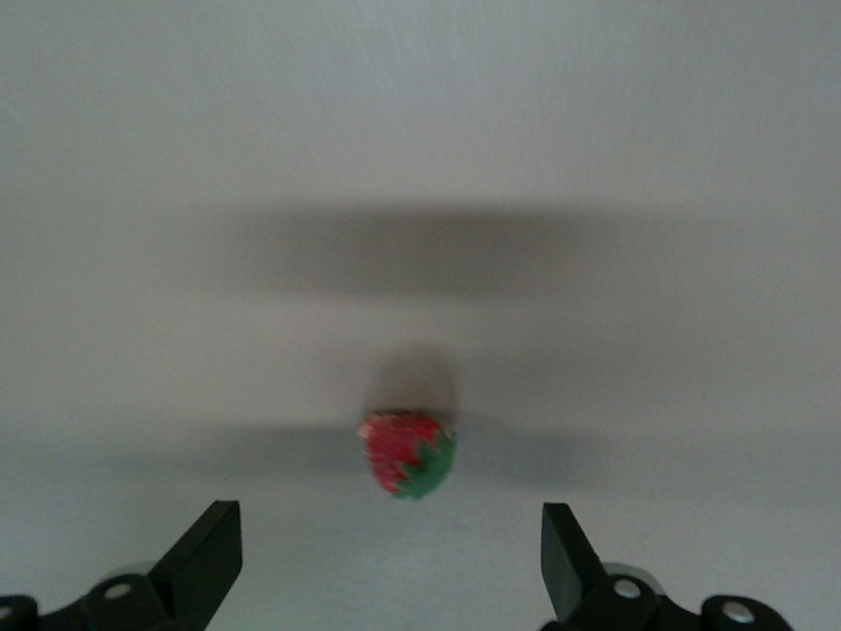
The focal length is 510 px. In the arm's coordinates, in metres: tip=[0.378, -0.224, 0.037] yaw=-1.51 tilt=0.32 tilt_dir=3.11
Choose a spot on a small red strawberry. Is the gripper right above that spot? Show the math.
Small red strawberry: pixel (409, 456)
Spot straight below the gripper: (395, 490)
Offset right in the picture ≈ 0.005 m
Offset up in the picture ≈ 0.013 m
Picture right, in the arm's axes = (cos(yaw), sin(yaw)) = (cos(-1.51), sin(-1.51)) = (0.061, -0.998)
Picture up, in the arm's axes = (-sin(yaw), cos(yaw)) = (0.998, 0.061)
Move = offset right × picture right + offset up × picture up = 0.005 × (0.061, -0.998) + 0.013 × (0.998, 0.061) = (0.013, -0.004) m
Target = tip + move = (0.378, -0.224) + (0.013, -0.004) = (0.391, -0.228) m
Length of the move = √(0.013² + (-0.004)²) = 0.014 m
Lined up (within 0.02 m)? 0.014 < 0.02, so yes
